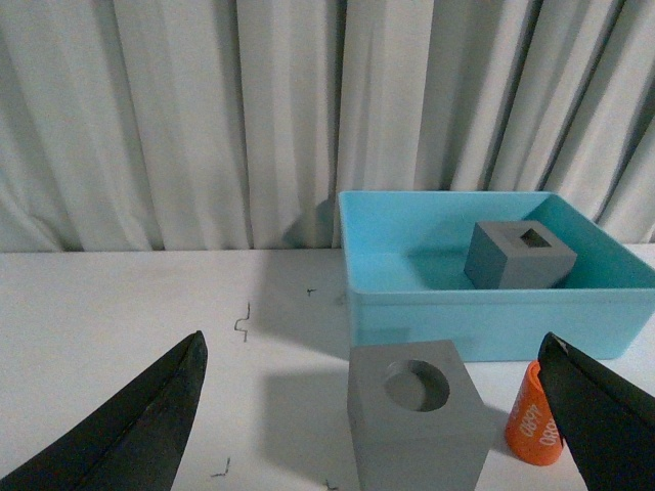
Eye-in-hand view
Gripper-frame vertical error to the cylinder?
[A] down: 20.7 centimeters
[B] up: 20.7 centimeters
A
Left/right offset of the cylinder with respect to the end effector?
[A] left: 15.4 centimeters
[B] right: 15.4 centimeters
B
The round-hole cube: lateral and vertical shift needed to align the TCP?
[A] right: 5.6 centimeters, down: 17.4 centimeters
[B] left: 5.6 centimeters, up: 17.4 centimeters
[C] left: 5.6 centimeters, down: 17.4 centimeters
[D] right: 5.6 centimeters, up: 17.4 centimeters
A
Is the gripper going to be short of the cylinder even after moving 7 centimeters in the direction it points?
[A] Yes
[B] No
A
Is the gripper going to be short of the round-hole cube even after moving 7 centimeters in the direction it points?
[A] Yes
[B] No
A
